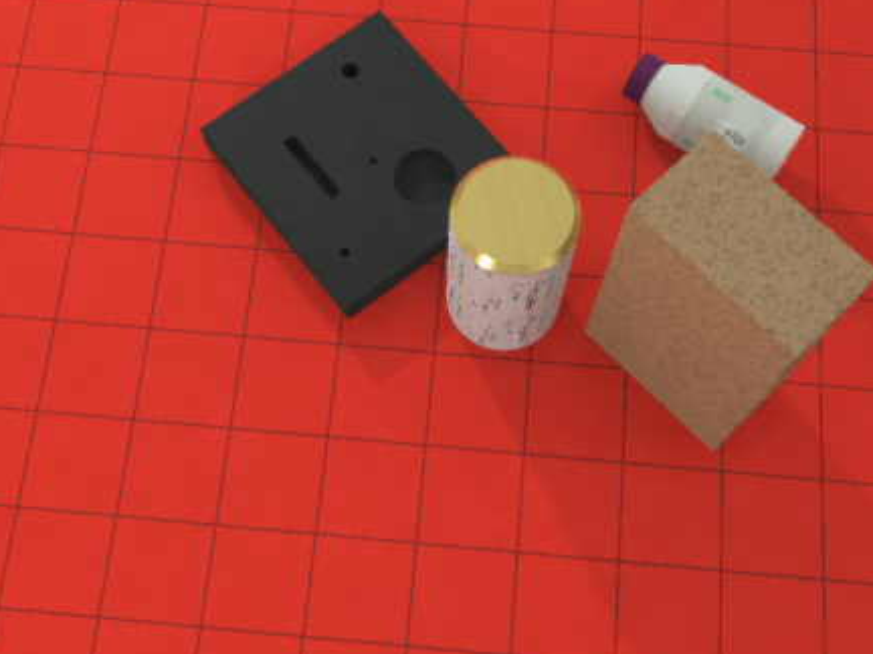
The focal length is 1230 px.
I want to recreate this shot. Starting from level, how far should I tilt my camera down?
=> roughly 70°
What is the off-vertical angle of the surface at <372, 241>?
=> roughly 90°
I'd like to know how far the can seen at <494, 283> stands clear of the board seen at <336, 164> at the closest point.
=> roughly 1.3 cm
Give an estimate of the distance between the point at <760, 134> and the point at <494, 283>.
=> roughly 20.5 cm
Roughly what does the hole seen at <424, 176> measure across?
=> roughly 3.8 cm
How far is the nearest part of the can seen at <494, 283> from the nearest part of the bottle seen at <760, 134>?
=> roughly 10.6 cm
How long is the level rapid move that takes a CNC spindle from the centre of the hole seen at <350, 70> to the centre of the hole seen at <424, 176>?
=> roughly 8.6 cm
